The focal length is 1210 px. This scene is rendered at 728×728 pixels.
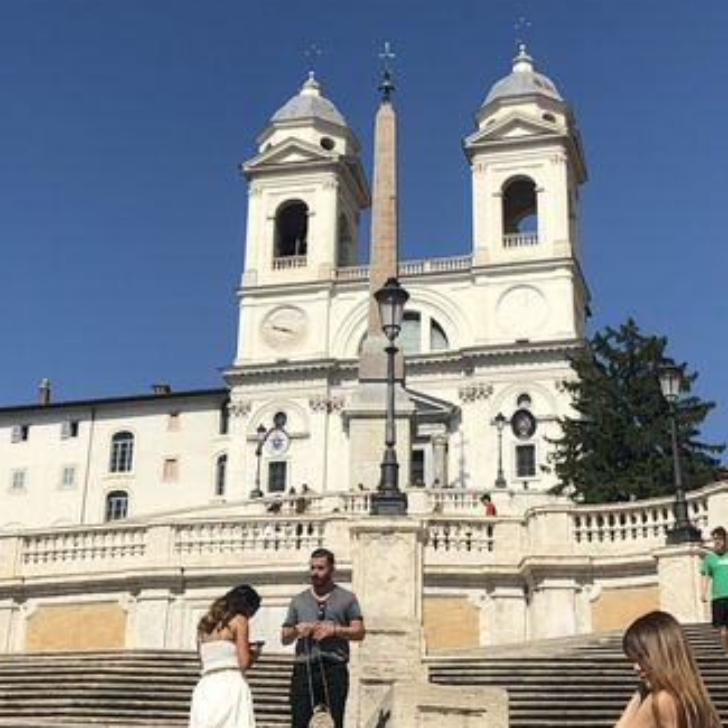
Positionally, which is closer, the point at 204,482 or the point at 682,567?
the point at 682,567

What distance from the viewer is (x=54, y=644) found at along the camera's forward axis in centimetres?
2481

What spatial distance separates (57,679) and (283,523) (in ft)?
39.4

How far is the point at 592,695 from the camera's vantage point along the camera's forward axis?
500 inches

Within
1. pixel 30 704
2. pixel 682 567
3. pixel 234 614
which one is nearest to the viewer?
pixel 234 614

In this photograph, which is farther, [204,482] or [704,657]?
[204,482]

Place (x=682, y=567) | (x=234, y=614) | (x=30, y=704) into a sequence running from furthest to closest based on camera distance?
(x=682, y=567) → (x=30, y=704) → (x=234, y=614)

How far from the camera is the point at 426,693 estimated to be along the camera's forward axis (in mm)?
8102

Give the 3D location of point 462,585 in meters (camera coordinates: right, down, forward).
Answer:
(2.03, 4.57, 24.50)

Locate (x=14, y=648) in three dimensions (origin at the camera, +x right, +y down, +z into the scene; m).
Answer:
(-7.27, 5.92, 24.78)

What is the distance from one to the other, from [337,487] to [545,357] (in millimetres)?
14672

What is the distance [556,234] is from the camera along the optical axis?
253ft

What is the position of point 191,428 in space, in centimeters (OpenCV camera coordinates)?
(-1083, 414, 7601)

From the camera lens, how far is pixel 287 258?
80279 mm

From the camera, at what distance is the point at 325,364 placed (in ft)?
239

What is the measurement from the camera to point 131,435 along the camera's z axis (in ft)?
251

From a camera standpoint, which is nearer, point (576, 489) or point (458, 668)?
point (458, 668)

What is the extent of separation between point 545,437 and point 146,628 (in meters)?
46.6

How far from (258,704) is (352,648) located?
3.66 ft

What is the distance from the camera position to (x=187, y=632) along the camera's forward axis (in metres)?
24.3

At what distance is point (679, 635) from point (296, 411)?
224ft

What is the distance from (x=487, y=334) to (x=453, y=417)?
643 centimetres

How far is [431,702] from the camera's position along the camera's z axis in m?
8.04
